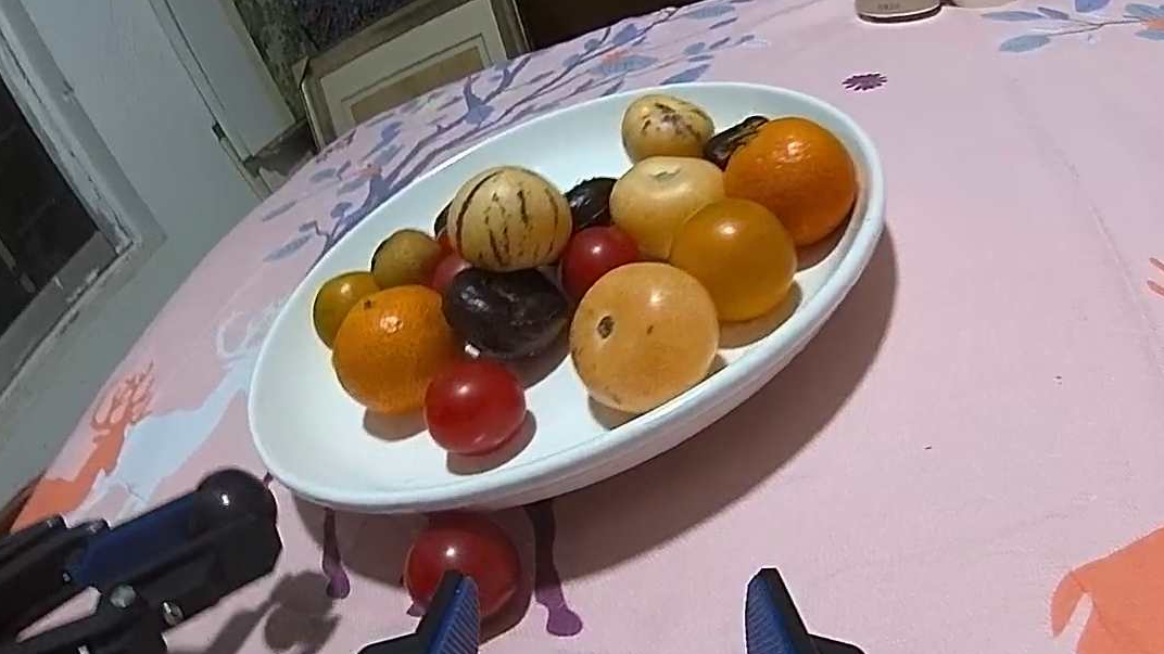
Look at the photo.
Trimming the picture strip by strip from its top, does the red tomato at (x=462, y=541) survive longer than the cherry tomato at (x=475, y=405)?

yes

A hand reaching in from which edge of the photo is more likely to knock the white plate at (x=341, y=458), right or left?

left

